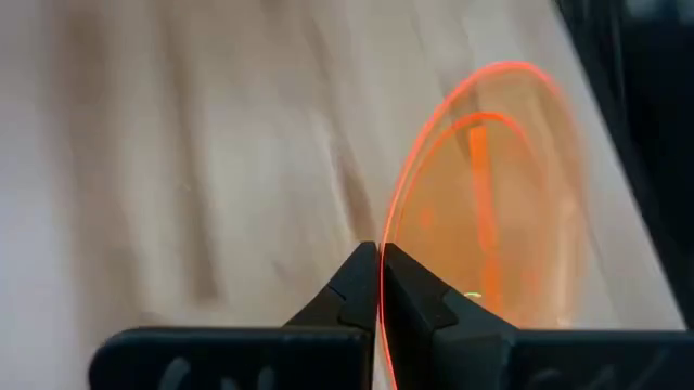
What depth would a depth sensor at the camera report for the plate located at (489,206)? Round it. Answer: 0.26 m
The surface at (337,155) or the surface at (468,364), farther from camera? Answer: the surface at (337,155)
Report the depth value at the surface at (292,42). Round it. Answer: 0.28 m
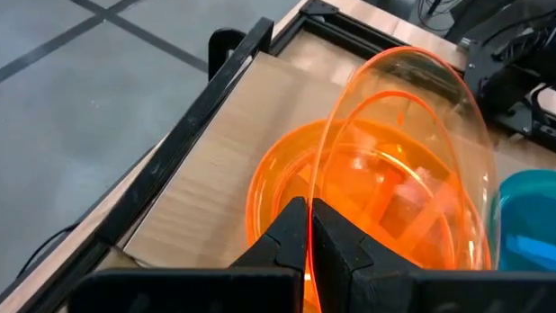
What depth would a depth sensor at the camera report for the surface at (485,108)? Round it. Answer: 0.48 m
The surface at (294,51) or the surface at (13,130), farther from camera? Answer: the surface at (13,130)
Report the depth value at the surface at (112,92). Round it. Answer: 1.40 m
